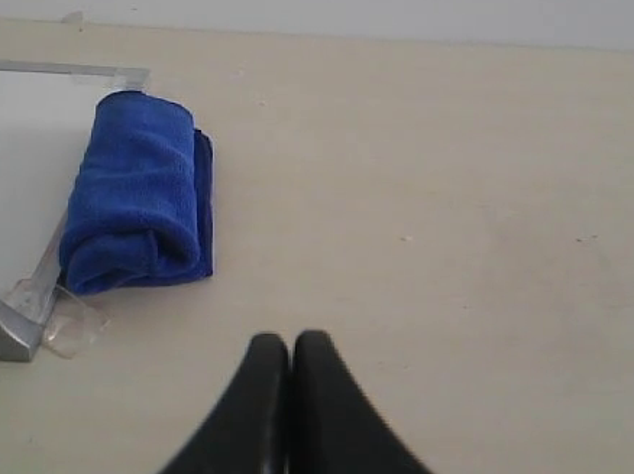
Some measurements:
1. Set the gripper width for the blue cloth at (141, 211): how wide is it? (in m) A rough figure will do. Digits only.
0.08
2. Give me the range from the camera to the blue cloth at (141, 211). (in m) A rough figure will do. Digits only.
0.37
